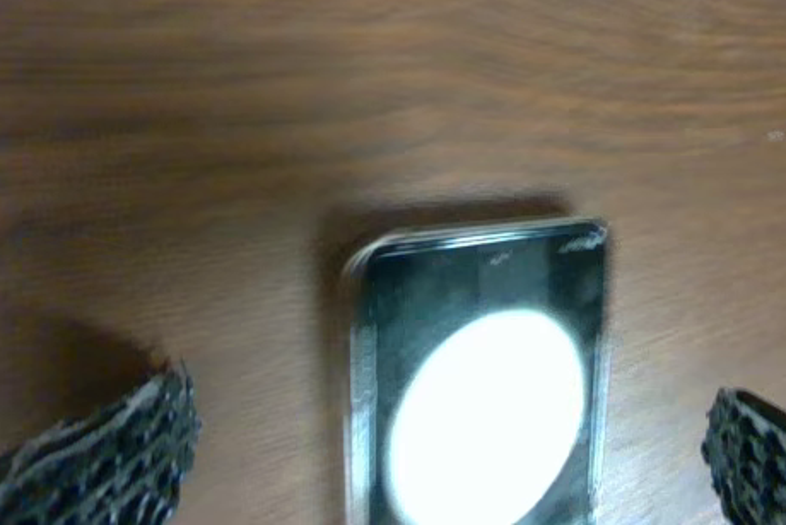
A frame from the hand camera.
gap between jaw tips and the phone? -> ~31 mm
